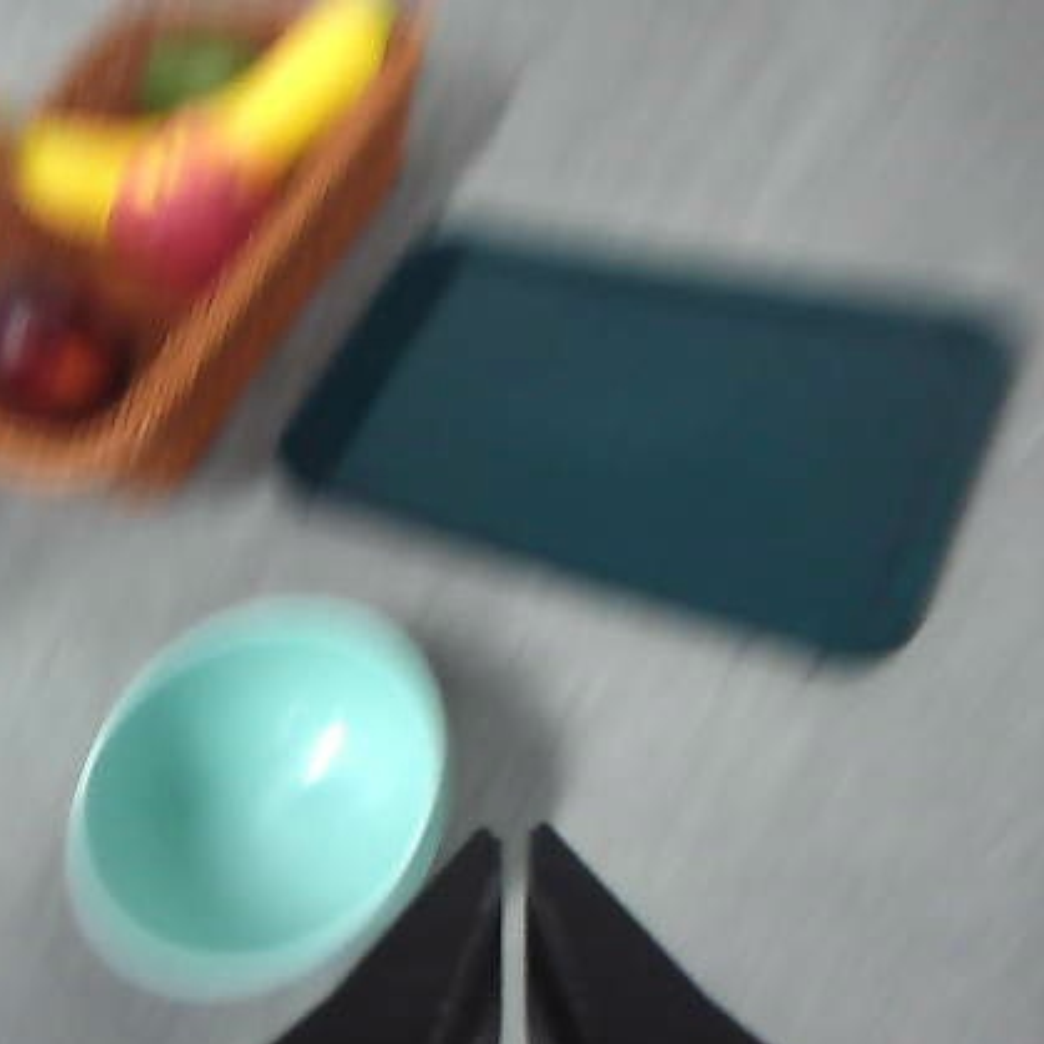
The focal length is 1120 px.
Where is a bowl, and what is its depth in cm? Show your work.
Pixel: (257, 793)
Opposite edges: (73, 799), (447, 799)
Span in the image = 447 - 73 = 374 px
Actual span ≈ 12.0 cm
Distance = focal length * actual span / span in the image = 1120 * 12.0 / 374 = 35.9 cm
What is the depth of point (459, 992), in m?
0.087
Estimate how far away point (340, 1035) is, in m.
0.081
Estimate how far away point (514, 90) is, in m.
0.567
